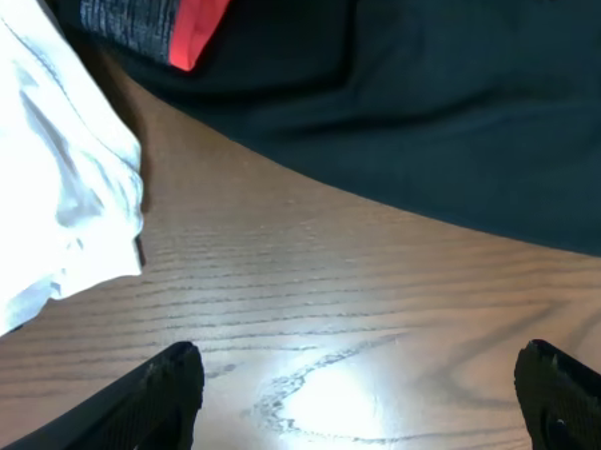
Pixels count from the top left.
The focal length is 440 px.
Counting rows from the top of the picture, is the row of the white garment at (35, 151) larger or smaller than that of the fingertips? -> smaller
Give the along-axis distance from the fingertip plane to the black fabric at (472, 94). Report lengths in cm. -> 19.6
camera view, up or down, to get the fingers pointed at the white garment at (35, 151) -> up
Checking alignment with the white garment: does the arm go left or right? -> left
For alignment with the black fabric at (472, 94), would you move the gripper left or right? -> right
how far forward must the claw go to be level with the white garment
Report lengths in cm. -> 9.0
